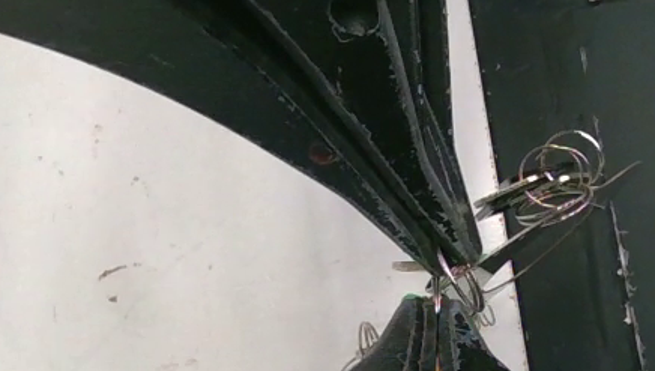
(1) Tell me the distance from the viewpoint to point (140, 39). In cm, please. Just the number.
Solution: 10.5
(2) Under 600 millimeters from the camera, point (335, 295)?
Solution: yes
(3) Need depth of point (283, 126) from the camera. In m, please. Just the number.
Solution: 0.124
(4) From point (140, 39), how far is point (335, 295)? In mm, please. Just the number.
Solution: 282
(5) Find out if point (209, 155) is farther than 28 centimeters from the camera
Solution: yes
